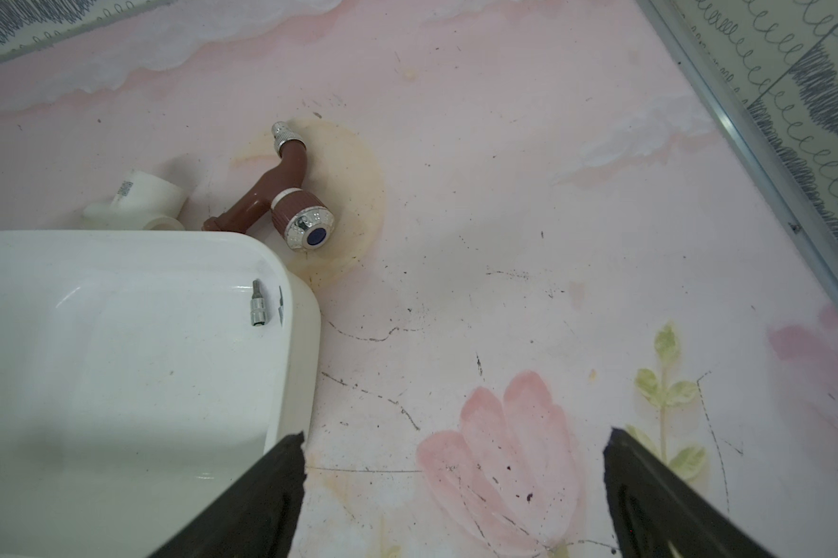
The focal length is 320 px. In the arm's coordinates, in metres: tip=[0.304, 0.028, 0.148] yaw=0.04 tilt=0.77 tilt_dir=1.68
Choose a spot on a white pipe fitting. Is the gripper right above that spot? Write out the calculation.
White pipe fitting: pixel (142, 196)
Spot straight below the gripper: (465, 406)
Gap right in the picture: about -0.240 m
Gap up in the picture: about 0.135 m
Picture right, in the arm's axes = (cos(yaw), sin(yaw)) = (cos(0.04), sin(0.04)) = (0.999, 0.040)
Picture up, in the arm's axes = (-sin(yaw), cos(yaw)) = (-0.040, 0.999)
Move = gap right * picture right + gap up * picture up = -0.240 * (0.999, 0.040) + 0.135 * (-0.040, 0.999) = (-0.245, 0.125) m
Target = tip + move = (0.304, 0.028) + (-0.245, 0.125) = (0.059, 0.153) m
Length of the move = sqrt((-0.245)^2 + 0.125^2) = 0.275 m
Lined up (within 0.02 m)? 0.275 >= 0.02, so no
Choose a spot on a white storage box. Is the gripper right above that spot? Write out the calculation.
White storage box: pixel (122, 359)
Spot straight below the gripper: (465, 406)
Gap right in the picture: about -0.259 m
Gap up in the picture: about 0.026 m
Picture right, in the arm's axes = (cos(yaw), sin(yaw)) = (cos(0.04), sin(0.04)) = (0.999, 0.040)
Picture up, in the arm's axes = (-sin(yaw), cos(yaw)) = (-0.040, 0.999)
Move = gap right * picture right + gap up * picture up = -0.259 * (0.999, 0.040) + 0.026 * (-0.040, 0.999) = (-0.260, 0.016) m
Target = tip + move = (0.304, 0.028) + (-0.260, 0.016) = (0.044, 0.044) m
Length of the move = sqrt((-0.260)^2 + 0.016^2) = 0.260 m
Lined up (within 0.02 m)? 0.260 >= 0.02, so no
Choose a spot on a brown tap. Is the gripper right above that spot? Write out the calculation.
Brown tap: pixel (280, 196)
Spot straight below the gripper: (465, 406)
Gap right in the picture: about -0.133 m
Gap up in the picture: about 0.133 m
Picture right, in the arm's axes = (cos(yaw), sin(yaw)) = (cos(0.04), sin(0.04)) = (0.999, 0.040)
Picture up, in the arm's axes = (-sin(yaw), cos(yaw)) = (-0.040, 0.999)
Move = gap right * picture right + gap up * picture up = -0.133 * (0.999, 0.040) + 0.133 * (-0.040, 0.999) = (-0.138, 0.128) m
Target = tip + move = (0.304, 0.028) + (-0.138, 0.128) = (0.166, 0.156) m
Length of the move = sqrt((-0.138)^2 + 0.128^2) = 0.188 m
Lined up (within 0.02 m)? 0.188 >= 0.02, so no
